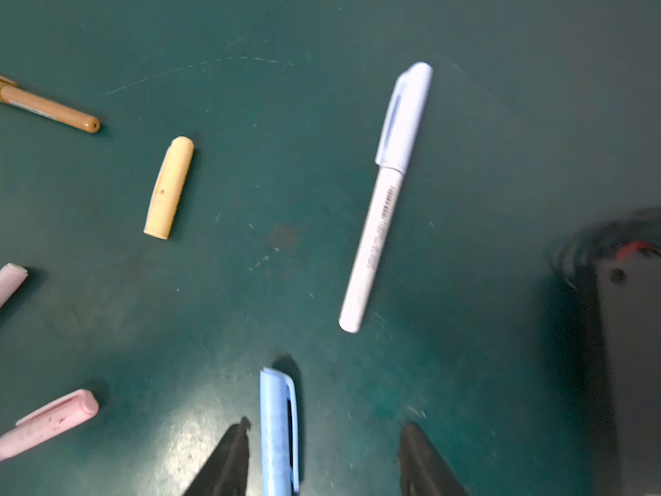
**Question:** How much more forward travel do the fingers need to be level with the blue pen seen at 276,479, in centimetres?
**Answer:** About 3.4 centimetres, forward only.

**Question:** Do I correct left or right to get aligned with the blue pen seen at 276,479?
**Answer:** Left.

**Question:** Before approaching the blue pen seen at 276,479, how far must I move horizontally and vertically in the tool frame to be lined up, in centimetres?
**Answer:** The gripper should go 2.1 centimetres to the left and 7.4 centimetres down.

